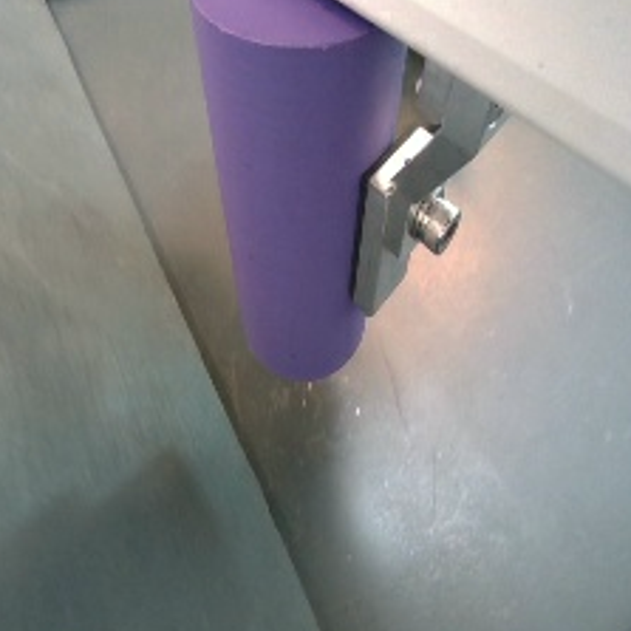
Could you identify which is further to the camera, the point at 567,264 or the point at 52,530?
the point at 567,264

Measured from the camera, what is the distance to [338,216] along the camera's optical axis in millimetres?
116

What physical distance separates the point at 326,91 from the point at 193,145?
22.1 cm

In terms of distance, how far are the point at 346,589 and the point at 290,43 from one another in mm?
153

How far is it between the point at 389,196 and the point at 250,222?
3.7cm

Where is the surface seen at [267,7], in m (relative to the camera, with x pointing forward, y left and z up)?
(0.088, 0.010, 0.047)

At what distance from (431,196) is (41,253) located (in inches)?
6.23

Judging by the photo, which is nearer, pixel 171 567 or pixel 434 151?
pixel 434 151

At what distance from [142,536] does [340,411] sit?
10.0cm

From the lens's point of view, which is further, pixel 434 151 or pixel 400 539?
pixel 400 539

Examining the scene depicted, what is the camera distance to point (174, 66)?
329 mm

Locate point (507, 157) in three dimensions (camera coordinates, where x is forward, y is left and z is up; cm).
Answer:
(28.4, -12.2, 7.6)

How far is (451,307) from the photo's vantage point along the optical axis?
0.771 ft

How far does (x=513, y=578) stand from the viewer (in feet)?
0.587

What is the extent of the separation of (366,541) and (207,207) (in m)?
0.168

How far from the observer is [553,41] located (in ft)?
0.204

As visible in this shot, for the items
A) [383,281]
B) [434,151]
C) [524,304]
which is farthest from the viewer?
[524,304]

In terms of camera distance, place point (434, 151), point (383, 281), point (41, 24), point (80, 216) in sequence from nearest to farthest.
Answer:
point (434, 151), point (383, 281), point (80, 216), point (41, 24)

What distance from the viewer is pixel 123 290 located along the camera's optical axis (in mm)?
198

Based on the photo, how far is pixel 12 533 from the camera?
11.2 centimetres

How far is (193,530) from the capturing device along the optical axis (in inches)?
5.88

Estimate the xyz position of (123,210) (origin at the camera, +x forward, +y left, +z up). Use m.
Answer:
(0.238, 0.107, 0.044)

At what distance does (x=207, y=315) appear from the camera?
9.14 inches
